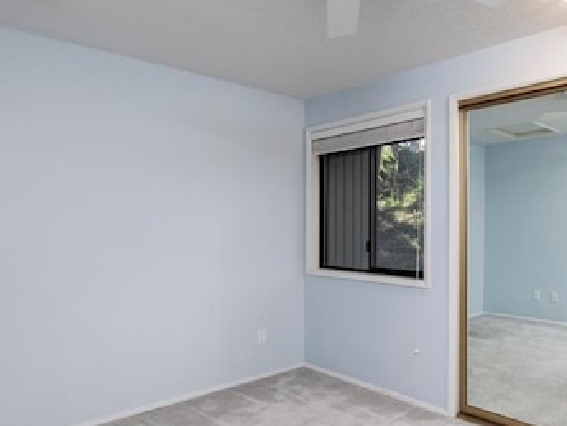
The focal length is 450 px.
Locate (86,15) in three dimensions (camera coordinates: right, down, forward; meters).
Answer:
(-1.03, -1.06, 2.66)

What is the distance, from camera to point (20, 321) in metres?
2.88

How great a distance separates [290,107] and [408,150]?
1.13 meters

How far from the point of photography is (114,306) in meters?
3.18

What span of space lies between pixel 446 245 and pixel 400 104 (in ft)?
3.67

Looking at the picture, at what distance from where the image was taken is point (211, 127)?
11.9 feet

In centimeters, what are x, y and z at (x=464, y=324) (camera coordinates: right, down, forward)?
(125, 77, 287)

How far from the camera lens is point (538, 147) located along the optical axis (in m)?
5.18

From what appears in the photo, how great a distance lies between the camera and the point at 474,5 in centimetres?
217

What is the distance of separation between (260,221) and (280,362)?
4.10 ft

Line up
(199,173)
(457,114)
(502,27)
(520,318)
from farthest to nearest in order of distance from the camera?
(520,318) > (199,173) > (457,114) > (502,27)

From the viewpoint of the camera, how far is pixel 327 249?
411 cm

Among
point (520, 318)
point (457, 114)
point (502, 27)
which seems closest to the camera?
point (502, 27)

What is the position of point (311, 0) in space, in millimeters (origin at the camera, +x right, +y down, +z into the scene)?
(159, -1057, 2276)

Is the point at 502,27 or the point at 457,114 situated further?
the point at 457,114

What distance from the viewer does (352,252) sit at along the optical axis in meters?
3.89

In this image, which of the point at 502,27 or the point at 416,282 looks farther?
the point at 416,282

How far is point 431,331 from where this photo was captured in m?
2.98

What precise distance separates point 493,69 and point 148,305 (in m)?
2.80

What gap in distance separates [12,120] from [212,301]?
5.65 ft

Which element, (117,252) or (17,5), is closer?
(17,5)

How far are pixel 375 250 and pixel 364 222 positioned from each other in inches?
10.5

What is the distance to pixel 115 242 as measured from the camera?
3212mm
